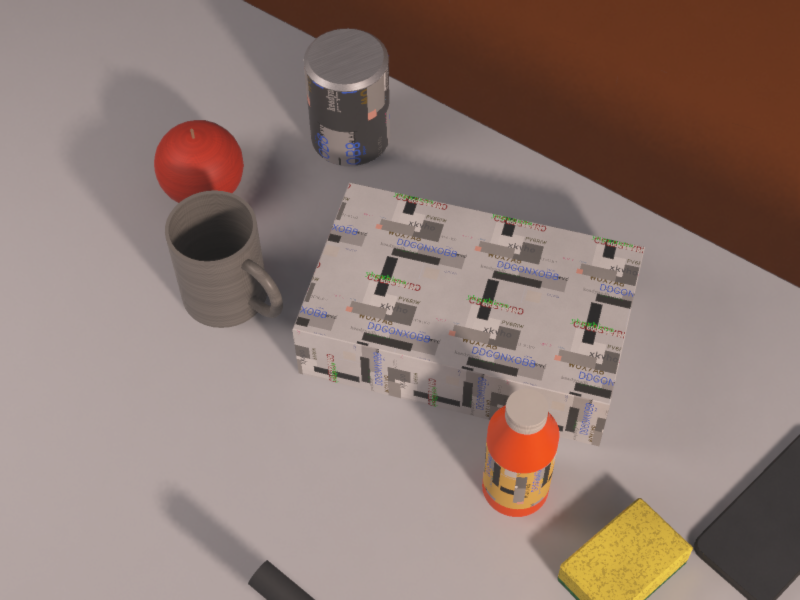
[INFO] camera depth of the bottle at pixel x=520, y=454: 949 millimetres
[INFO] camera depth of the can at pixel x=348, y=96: 1138 millimetres
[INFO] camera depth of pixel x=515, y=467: 958 millimetres
